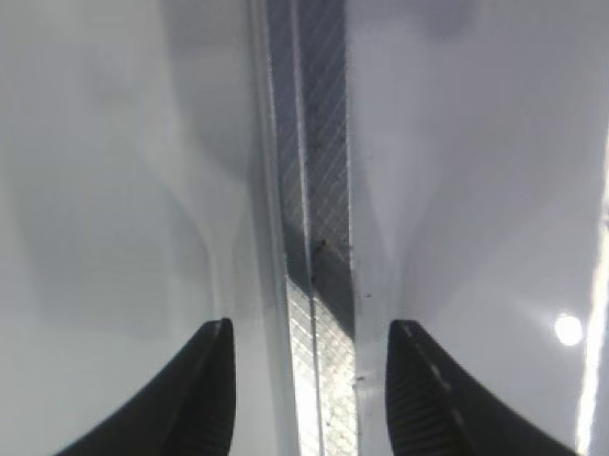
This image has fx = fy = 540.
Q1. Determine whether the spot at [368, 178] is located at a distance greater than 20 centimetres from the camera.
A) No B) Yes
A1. A

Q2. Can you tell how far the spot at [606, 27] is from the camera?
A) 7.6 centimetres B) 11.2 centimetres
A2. B

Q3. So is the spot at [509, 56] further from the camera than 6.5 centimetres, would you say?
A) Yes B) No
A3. A

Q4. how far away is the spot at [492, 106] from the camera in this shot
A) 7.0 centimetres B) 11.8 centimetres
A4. B

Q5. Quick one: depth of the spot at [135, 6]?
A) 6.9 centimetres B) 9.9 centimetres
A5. B

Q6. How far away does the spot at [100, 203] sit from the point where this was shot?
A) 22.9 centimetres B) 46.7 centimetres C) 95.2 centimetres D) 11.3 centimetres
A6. D

